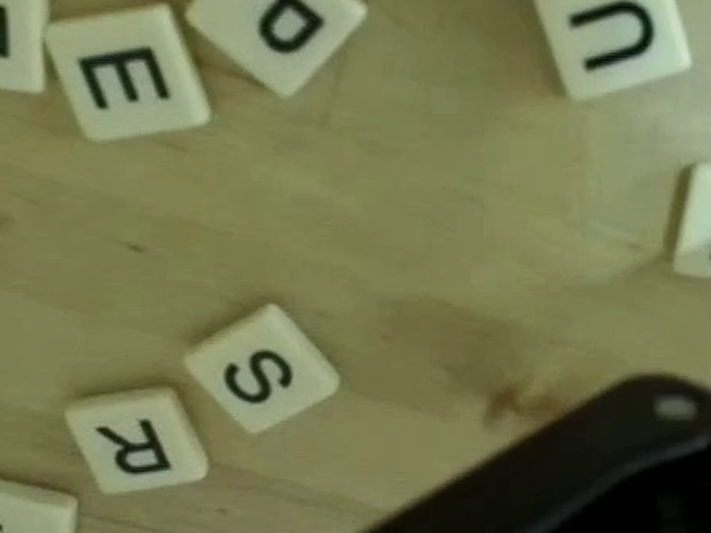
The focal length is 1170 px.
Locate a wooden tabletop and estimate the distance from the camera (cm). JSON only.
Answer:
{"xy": [450, 221], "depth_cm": 18.7}

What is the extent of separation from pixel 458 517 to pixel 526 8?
8.8cm

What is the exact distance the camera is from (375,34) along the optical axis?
0.569ft

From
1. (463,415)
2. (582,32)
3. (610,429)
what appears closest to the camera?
(610,429)

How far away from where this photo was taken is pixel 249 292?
20.0cm

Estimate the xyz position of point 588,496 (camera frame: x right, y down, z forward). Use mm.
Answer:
(21, 21, 104)

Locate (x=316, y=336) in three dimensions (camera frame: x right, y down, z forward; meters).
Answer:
(-0.006, 0.012, 0.203)

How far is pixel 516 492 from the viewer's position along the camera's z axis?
0.349 ft

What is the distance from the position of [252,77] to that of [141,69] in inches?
0.60

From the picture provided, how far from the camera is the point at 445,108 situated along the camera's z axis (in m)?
0.177

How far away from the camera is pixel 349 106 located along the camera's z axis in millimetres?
180

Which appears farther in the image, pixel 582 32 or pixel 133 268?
pixel 133 268

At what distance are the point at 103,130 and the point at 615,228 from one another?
0.256 ft

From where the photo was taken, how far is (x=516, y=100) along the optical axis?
0.572 feet

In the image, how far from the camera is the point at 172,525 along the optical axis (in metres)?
0.230

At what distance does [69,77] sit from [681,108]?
0.089 metres

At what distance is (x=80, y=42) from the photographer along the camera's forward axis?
178 mm

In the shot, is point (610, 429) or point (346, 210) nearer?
point (610, 429)
